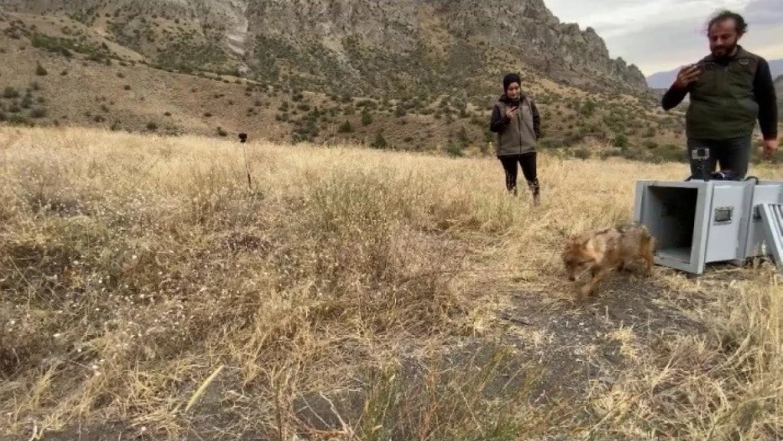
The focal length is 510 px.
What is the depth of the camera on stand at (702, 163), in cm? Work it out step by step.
Opposite edges: (699, 147), (702, 180)
Actual size ≈ 22.3 cm
Apparent size = √((702 - 699)² + (180 - 147)²) = 33 px
Depth = focal length × actual size / apparent size = 510 × 22.3 / 33 = 344.6 cm
